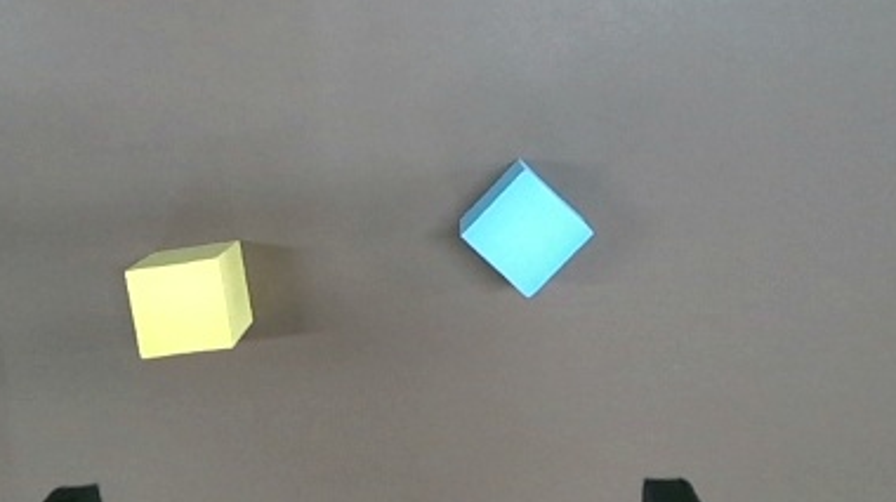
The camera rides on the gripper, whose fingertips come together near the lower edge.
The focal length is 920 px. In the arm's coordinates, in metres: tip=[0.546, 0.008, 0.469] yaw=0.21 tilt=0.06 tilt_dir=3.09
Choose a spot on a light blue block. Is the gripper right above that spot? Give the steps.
Light blue block: pixel (522, 232)
Spot straight below the gripper: (452, 183)
Offset right in the picture ≈ 0.046 m
Offset up in the picture ≈ -0.024 m
Picture right, in the arm's axes = (cos(yaw), sin(yaw)) = (cos(0.21), sin(0.21)) = (0.978, 0.208)
Picture up, in the arm's axes = (-sin(yaw), cos(yaw)) = (-0.208, 0.978)
Move = offset right × picture right + offset up × picture up = 0.046 × (0.978, 0.208) + (-0.024) × (-0.208, 0.978) = (0.050, -0.014) m
Goal = tip + move = (0.546, 0.008) + (0.050, -0.014) = (0.596, -0.006) m
Distance to move = √(0.050² + (-0.014)²) = 0.052 m
Lined up (within 0.02 m)? 0.052 ≥ 0.02, so no
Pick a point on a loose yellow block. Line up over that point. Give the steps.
Loose yellow block: pixel (189, 302)
Spot straight below the gripper: (452, 183)
Offset right in the picture ≈ -0.168 m
Offset up in the picture ≈ -0.068 m
Picture right, in the arm's axes = (cos(yaw), sin(yaw)) = (cos(0.21), sin(0.21)) = (0.978, 0.208)
Picture up, in the arm's axes = (-sin(yaw), cos(yaw)) = (-0.208, 0.978)
Move = offset right × picture right + offset up × picture up = -0.168 × (0.978, 0.208) + (-0.068) × (-0.208, 0.978) = (-0.150, -0.101) m
Goal = tip + move = (0.546, 0.008) + (-0.150, -0.101) = (0.396, -0.093) m
Distance to move = √((-0.150)² + (-0.101)²) = 0.181 m
Lined up before moving (within 0.02 m)? 0.181 ≥ 0.02, so no
